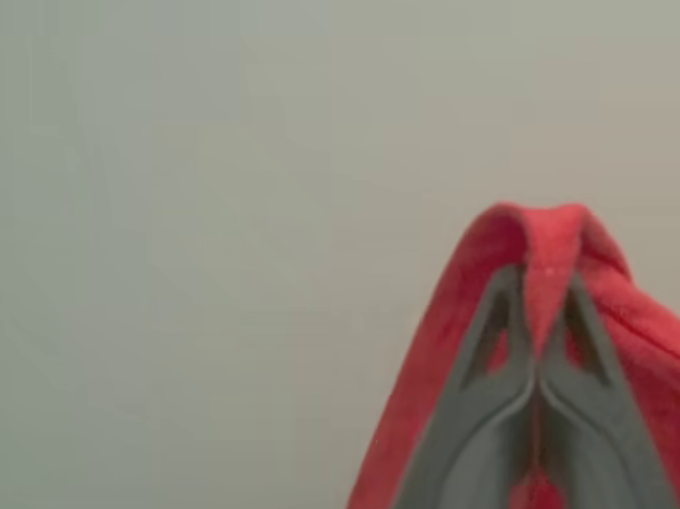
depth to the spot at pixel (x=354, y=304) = 0.379 meters
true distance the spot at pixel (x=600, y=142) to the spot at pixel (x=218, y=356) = 0.233 meters
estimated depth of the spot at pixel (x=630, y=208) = 0.368 meters
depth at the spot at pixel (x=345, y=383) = 0.401 meters
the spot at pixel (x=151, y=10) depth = 0.332 meters
